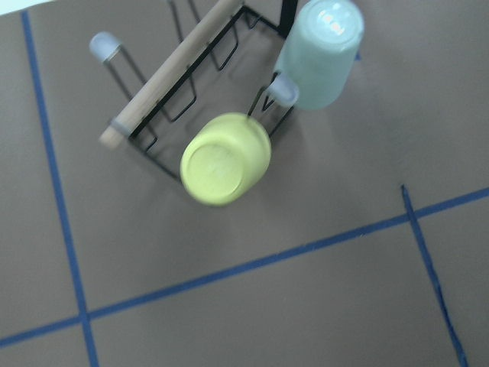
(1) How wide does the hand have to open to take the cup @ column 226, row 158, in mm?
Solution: 64
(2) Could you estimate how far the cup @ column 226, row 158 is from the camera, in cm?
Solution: 28.5
